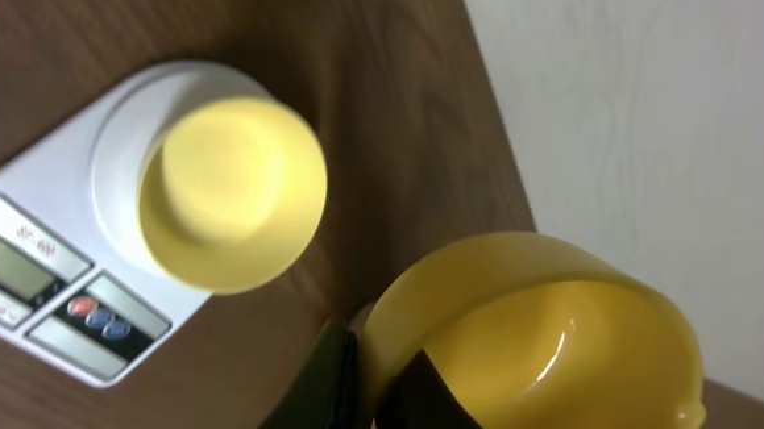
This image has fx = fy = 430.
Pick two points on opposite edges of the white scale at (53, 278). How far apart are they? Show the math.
True size: about 15.5 cm
Edges: (55, 130), (188, 319)
Size in the image = sqrt((188 - 55)^2 + (319 - 130)^2) = 231 px
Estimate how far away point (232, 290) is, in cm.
26.3
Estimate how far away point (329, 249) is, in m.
0.424
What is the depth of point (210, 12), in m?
0.294
